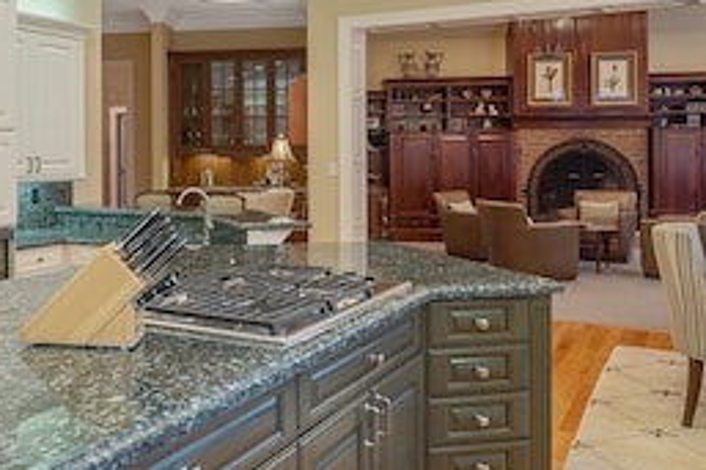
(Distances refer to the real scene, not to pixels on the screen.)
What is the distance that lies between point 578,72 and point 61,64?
23.0 feet

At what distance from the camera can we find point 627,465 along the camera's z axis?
3.95 m

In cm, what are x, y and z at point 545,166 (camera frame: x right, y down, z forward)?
(232, -92, 1115)

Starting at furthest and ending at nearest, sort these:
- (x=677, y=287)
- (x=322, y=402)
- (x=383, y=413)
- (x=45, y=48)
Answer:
(x=45, y=48), (x=677, y=287), (x=383, y=413), (x=322, y=402)

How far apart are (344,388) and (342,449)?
5.6 inches

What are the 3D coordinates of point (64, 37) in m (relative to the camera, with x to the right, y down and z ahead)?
(-2.08, -1.43, 5.51)

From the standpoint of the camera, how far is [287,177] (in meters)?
9.84

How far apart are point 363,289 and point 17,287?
1.05m

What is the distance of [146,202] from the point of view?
20.8 feet

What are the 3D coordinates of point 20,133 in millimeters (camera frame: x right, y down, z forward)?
(-2235, -680, 5123)

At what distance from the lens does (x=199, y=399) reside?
4.49ft

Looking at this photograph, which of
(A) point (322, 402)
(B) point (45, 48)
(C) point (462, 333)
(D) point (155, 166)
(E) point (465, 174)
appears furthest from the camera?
(E) point (465, 174)

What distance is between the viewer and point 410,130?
1135 cm

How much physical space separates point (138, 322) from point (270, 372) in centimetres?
33

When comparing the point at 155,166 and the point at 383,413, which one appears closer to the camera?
the point at 383,413

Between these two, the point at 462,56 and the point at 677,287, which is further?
the point at 462,56

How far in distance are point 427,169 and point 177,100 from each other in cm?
355

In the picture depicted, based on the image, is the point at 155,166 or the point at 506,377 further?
the point at 155,166

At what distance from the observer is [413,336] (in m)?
2.59

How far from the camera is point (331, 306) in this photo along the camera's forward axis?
6.69 feet

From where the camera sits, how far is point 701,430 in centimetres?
448

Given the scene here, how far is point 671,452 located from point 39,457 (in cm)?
362

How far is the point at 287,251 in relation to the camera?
11.0 feet
